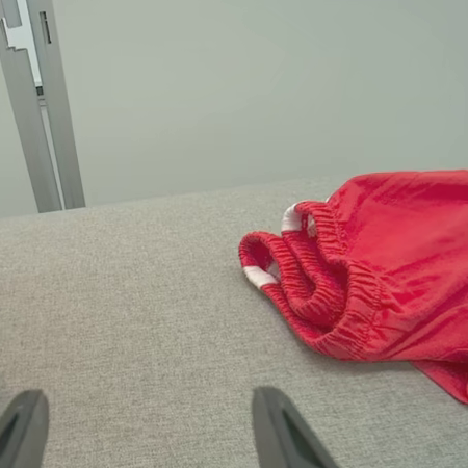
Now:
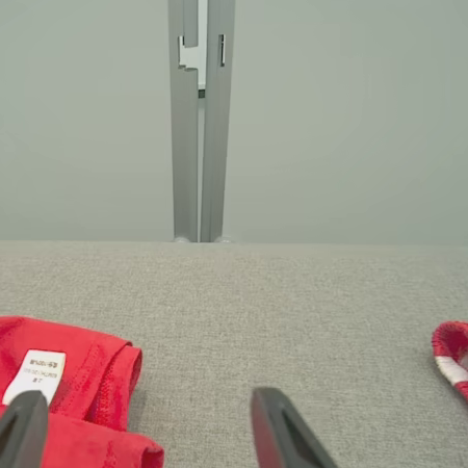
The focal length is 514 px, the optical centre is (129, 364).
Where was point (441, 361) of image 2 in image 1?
[248, 270]
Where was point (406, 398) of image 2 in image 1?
[220, 308]
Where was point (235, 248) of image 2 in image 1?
[79, 211]
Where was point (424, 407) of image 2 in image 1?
[236, 312]
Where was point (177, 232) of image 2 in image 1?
[42, 214]
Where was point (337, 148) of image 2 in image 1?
[175, 110]
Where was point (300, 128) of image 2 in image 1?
[136, 95]
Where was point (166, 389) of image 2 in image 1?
out of view
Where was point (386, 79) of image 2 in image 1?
[205, 39]
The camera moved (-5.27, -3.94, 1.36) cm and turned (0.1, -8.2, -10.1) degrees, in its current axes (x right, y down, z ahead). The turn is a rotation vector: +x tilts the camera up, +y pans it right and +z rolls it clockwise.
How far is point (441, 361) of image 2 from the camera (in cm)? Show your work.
Same point in image 1: (248, 270)
Lens distortion: small
Corrected for the turn = (248, 270) rotated by (-0.1, 8.2, 10.1) degrees = (344, 297)
Disparity in x = 344 − 441 = -97 px
Pixels from centre = 344 − 129 = 215 px
Depth = (focal length × move right − pixels from centre × move ahead) ÷ disparity = (514 × (-5.27) − 215 × 1.36) ÷ (-97) = (-2708.78 − 292.4) ÷ (-97) = -3001.18 ÷ (-97) = 30.9 cm
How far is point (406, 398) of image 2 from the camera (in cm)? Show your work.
Same point in image 1: (220, 308)
Lens distortion: small
Corrected for the turn = (220, 308) rotated by (-0.1, 8.2, 10.1) degrees = (307, 331)
Disparity in x = 307 − 406 = -99 px
Pixels from centre = 307 − 129 = 178 px
Depth = (focal length × move right − pixels from centre × move ahead) ÷ disparity = (514 × (-5.27) − 178 × 1.36) ÷ (-99) = (-2708.78 − 242.08) ÷ (-99) = -2950.86 ÷ (-99) = 29.8 cm
